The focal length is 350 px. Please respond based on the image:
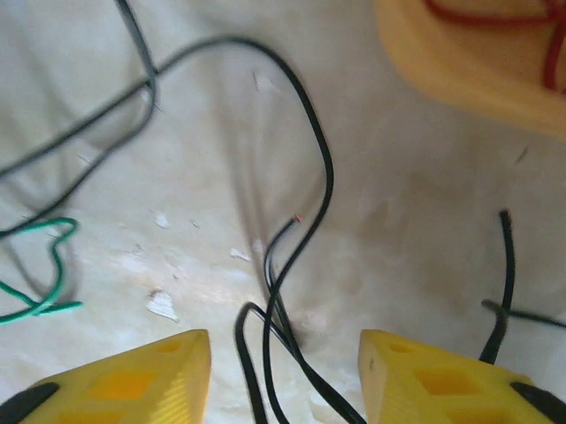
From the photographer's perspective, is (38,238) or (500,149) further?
(38,238)

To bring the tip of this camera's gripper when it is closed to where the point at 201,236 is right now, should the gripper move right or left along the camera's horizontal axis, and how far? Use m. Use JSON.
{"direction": "left", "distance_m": 0.039}

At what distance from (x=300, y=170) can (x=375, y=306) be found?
0.072 metres

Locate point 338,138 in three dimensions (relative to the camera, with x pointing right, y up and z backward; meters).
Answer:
(0.024, 0.034, -0.151)

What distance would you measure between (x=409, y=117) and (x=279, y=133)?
56mm

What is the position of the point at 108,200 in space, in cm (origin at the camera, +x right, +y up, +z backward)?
(-8.2, 0.7, -16.3)

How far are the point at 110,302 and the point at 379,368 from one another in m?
0.144

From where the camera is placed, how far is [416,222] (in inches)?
6.05

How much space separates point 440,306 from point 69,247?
17.9 centimetres

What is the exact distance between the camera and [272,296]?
16.4 cm

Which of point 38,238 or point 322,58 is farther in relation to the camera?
point 38,238

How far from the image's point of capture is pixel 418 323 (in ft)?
0.527

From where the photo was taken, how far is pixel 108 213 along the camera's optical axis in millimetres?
164

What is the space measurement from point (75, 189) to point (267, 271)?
0.099 metres

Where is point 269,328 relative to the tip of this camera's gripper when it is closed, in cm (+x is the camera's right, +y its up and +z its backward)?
(-0.7, -1.8, -7.2)

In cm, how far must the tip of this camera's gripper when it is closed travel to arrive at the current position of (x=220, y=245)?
7.8

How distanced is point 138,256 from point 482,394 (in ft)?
0.489

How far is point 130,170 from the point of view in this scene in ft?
0.525

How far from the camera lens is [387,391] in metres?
0.070

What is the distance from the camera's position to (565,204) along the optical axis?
0.148m

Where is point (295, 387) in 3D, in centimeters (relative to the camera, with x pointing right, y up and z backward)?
(0.6, -8.5, -17.1)

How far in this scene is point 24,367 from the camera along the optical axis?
18.1 centimetres

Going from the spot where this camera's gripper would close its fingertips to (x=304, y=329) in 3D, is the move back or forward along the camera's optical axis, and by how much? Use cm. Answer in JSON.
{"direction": "forward", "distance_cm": 7.2}

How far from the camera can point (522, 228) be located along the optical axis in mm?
151
